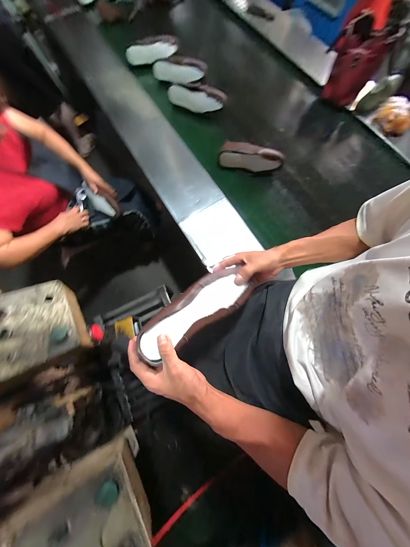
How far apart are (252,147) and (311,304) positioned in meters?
0.670

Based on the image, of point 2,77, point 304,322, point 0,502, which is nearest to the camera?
point 304,322

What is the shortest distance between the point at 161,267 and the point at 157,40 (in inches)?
48.32

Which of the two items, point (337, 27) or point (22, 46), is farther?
point (337, 27)

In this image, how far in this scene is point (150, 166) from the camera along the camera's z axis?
2.573 feet

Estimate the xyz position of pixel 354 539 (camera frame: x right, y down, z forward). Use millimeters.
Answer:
(180, 319, 216)

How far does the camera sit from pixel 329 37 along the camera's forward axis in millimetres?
1586

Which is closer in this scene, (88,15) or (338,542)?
(338,542)

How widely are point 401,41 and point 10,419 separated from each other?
6.891 feet

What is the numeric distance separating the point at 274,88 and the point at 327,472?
1507mm

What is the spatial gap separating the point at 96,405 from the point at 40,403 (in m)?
0.230

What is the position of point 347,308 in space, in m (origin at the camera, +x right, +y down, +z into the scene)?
(0.212, 0.052, 0.268)

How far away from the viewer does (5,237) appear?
0.650 meters

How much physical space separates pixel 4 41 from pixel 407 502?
2231 millimetres

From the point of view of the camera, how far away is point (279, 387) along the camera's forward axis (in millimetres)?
394

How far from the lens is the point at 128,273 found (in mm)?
1301

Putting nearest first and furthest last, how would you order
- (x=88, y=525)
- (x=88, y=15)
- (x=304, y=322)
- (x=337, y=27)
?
(x=304, y=322) < (x=88, y=525) < (x=88, y=15) < (x=337, y=27)

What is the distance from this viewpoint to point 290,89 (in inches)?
38.74

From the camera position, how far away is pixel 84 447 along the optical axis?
756 millimetres

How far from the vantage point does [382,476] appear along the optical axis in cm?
19.6

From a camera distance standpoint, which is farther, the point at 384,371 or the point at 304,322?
the point at 304,322

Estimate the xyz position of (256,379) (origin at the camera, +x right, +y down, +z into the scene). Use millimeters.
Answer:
(123, 255, 434)

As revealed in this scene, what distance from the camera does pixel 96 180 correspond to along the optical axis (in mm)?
863
